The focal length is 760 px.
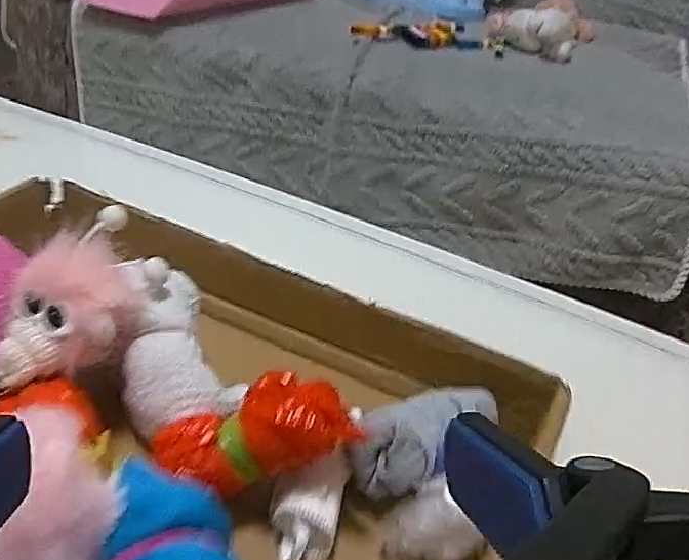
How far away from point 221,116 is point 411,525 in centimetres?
105.0

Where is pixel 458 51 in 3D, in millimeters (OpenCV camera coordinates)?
(193, -367, 1200)

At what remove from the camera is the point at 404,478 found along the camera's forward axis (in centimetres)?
29.8

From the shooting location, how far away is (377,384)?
0.373m

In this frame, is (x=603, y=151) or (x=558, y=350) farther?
(x=603, y=151)

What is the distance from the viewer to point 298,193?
123.8 centimetres

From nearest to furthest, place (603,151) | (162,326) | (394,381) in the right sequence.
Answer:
1. (162,326)
2. (394,381)
3. (603,151)

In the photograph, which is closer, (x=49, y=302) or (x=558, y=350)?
(x=49, y=302)

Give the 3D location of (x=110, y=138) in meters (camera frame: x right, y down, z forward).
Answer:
(-0.192, -0.117, 0.604)

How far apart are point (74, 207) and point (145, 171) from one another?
0.132 metres

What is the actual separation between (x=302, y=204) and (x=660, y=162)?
640 mm

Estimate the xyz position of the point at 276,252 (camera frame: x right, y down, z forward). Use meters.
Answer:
(-0.043, -0.017, 0.488)

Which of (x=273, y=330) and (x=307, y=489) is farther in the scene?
(x=273, y=330)

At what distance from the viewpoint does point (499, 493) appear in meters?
0.109

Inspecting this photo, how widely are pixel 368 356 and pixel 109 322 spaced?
12.7 centimetres

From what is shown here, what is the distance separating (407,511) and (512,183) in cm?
84.0

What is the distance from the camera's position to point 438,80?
1119 millimetres

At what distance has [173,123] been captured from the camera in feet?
4.229

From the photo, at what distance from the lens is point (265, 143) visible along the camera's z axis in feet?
4.013

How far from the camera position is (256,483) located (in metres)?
0.308

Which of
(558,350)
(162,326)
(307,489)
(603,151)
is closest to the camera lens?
(307,489)

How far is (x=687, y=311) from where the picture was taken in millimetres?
1053

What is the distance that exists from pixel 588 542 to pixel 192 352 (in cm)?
26.5
